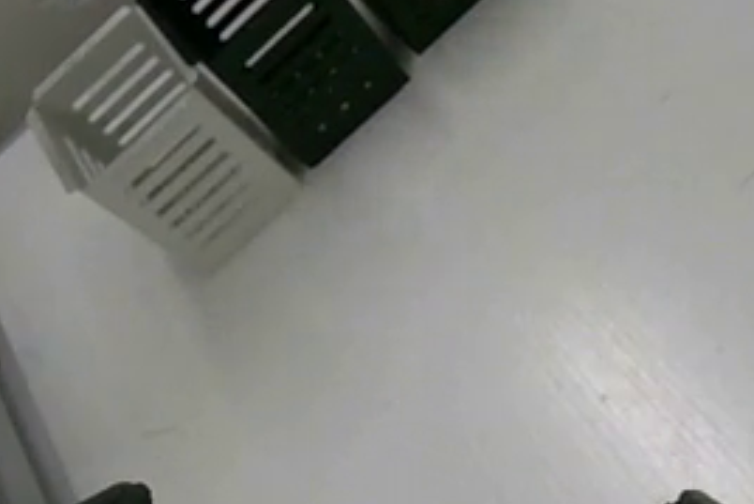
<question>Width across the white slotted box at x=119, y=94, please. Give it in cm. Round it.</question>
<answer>About 7 centimetres across.</answer>
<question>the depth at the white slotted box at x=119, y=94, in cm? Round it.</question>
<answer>I'd estimate 58 centimetres.</answer>
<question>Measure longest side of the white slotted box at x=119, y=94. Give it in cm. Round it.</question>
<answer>Roughly 13 centimetres.</answer>
